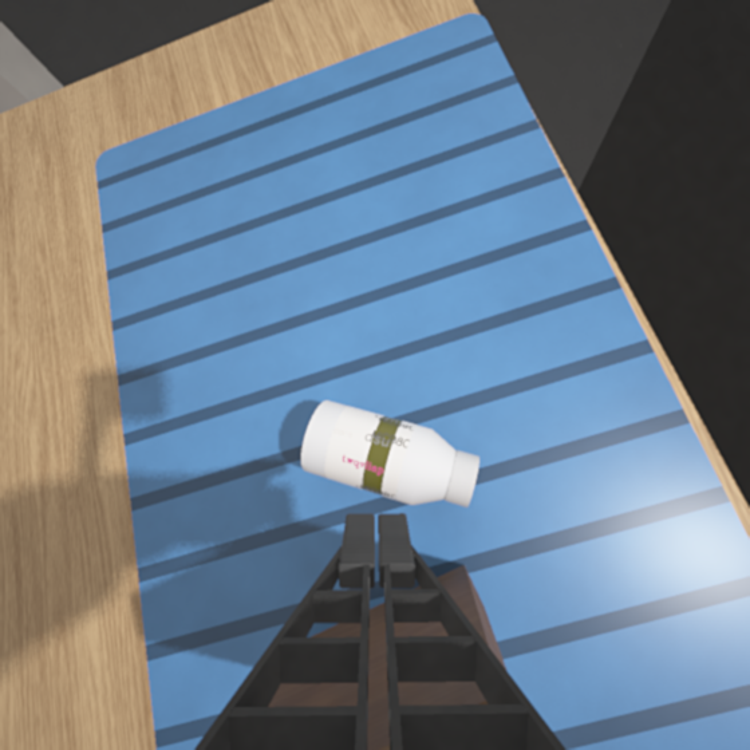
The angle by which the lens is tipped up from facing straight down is 16°.
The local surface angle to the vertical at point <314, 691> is 0°.
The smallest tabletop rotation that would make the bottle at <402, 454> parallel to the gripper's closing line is 17°.
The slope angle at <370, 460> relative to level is 13°.
